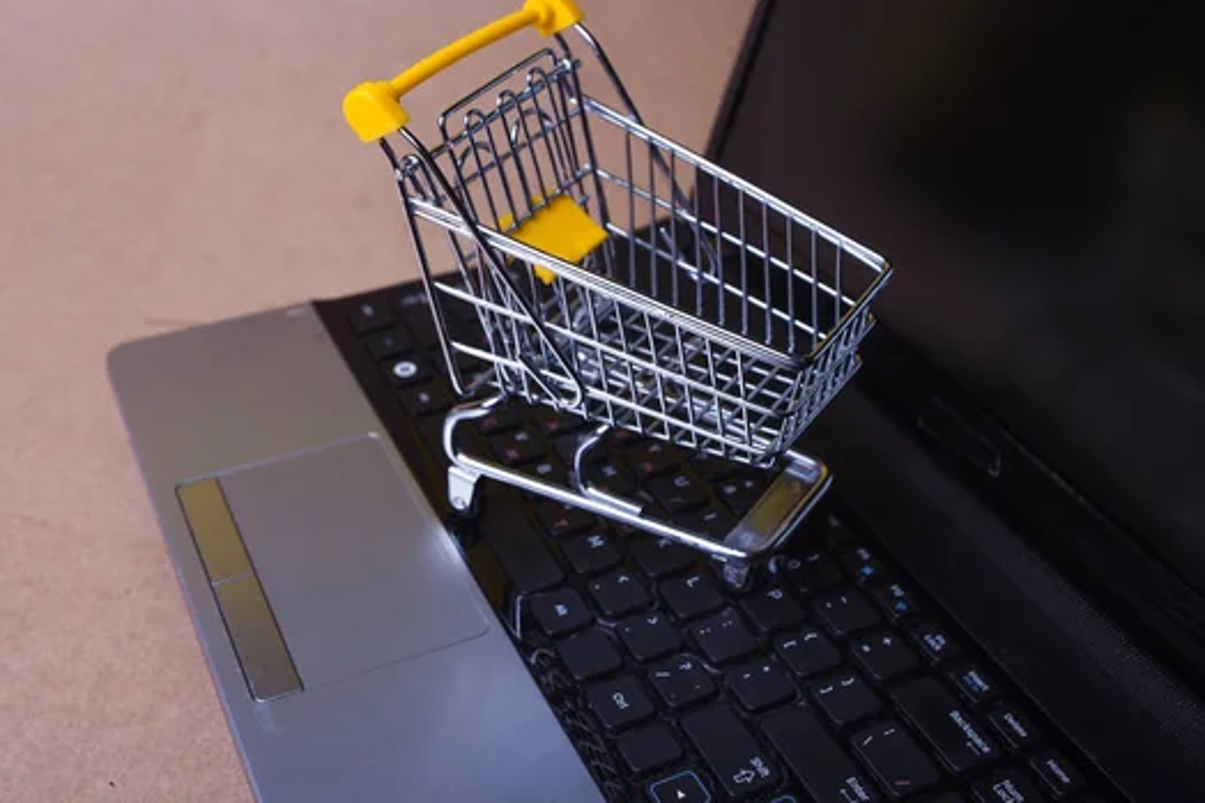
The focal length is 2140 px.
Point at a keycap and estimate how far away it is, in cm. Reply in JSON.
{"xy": [943, 723], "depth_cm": 57.1}
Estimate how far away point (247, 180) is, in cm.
80.4
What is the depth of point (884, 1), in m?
0.63
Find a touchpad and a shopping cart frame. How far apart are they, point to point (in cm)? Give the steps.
Touchpad: at (350, 560), depth ≈ 61.5 cm
Shopping cart frame: at (548, 346), depth ≈ 58.9 cm
Gap in the image plane ≈ 8.4 cm
Depth gap = 61.5 - 58.9 = 2.6 cm
Straight-line distance = √(gap in the image plane² + depth gap²) = √(8.4² + 2.6²) = 8.8 cm
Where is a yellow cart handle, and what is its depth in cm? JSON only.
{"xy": [387, 95], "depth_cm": 56.2}
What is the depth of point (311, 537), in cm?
62.4
